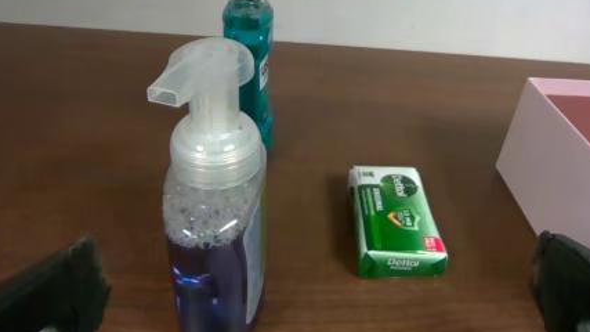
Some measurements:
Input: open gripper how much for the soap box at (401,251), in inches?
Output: It's about 2.1in across.
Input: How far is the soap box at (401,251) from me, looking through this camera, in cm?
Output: Somewhere near 28.8cm.
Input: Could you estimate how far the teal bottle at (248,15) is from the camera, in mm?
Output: 329mm, roughly.
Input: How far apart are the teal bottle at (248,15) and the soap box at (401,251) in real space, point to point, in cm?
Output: Somewhere around 19.5cm.
